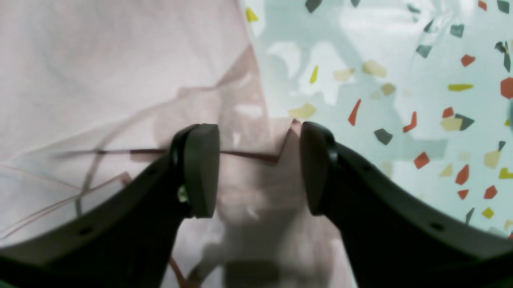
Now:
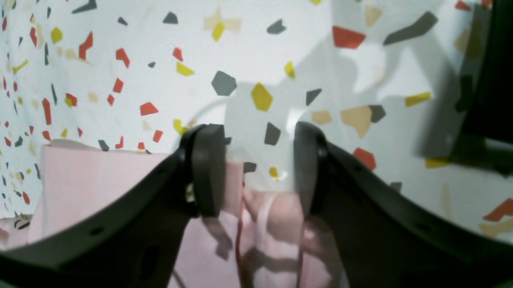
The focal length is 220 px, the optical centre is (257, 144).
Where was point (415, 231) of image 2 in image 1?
on the gripper
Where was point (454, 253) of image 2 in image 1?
on the gripper
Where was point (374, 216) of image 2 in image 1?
on the gripper
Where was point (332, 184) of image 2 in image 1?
on the gripper
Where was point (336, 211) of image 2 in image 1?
on the gripper
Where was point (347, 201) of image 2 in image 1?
on the gripper
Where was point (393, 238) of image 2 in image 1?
on the gripper
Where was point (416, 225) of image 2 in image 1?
on the gripper
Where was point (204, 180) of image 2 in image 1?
on the gripper
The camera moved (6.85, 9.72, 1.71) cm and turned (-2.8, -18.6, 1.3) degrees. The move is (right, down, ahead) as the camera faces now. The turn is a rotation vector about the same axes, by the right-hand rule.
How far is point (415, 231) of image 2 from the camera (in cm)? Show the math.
Match in image 1: it moves with the camera, so can't triangulate
Estimated depth ~ 5.0 cm
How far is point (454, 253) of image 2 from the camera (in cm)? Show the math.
Match in image 1: it moves with the camera, so can't triangulate
Estimated depth ~ 4.3 cm
